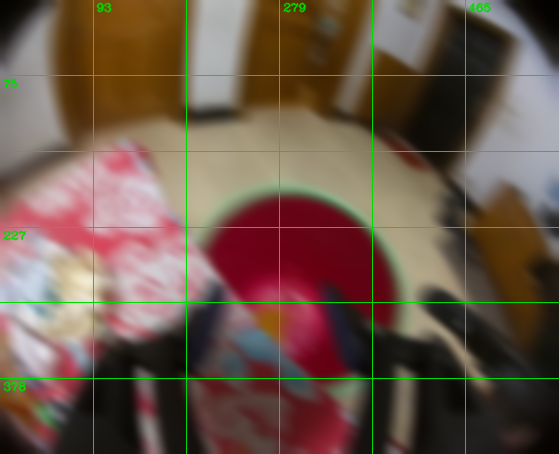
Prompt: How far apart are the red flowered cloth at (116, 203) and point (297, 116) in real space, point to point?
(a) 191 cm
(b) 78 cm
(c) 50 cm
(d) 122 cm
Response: a

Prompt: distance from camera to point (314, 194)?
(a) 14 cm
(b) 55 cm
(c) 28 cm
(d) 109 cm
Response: c

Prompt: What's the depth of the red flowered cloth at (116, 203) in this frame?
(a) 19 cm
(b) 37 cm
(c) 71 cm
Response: a

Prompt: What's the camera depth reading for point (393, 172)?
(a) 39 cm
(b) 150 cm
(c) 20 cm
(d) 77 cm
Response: b

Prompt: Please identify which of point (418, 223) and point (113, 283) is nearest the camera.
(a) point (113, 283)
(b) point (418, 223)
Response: a

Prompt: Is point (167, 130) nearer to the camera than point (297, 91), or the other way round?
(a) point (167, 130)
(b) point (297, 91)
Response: a

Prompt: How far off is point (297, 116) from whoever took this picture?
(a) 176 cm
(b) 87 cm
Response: a

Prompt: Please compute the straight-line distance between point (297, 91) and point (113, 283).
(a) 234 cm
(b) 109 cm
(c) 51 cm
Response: a

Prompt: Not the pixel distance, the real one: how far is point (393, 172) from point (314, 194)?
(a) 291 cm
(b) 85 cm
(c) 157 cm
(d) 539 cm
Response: c

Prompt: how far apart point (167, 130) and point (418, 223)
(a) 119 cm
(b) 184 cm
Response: b

